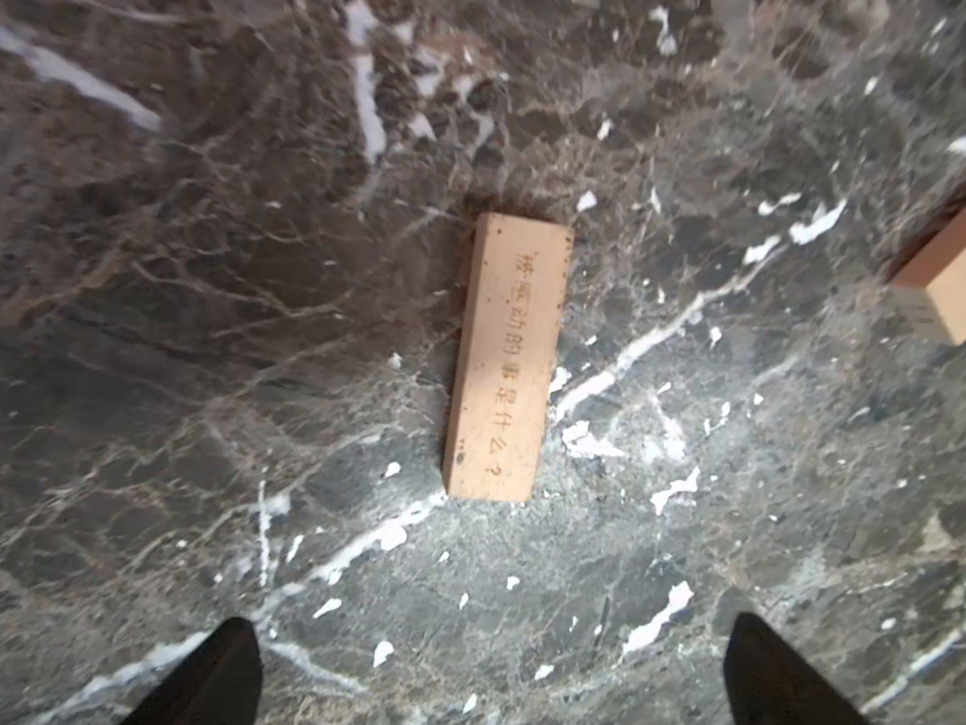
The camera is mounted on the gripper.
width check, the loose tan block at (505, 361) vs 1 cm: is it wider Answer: yes
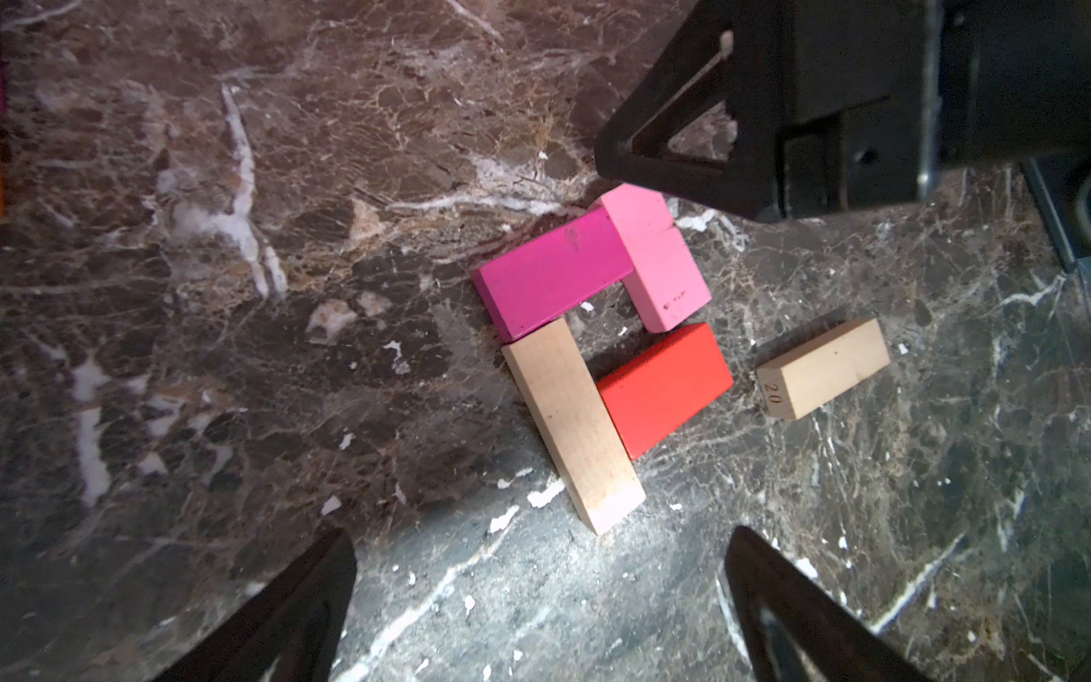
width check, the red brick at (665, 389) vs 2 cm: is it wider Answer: yes
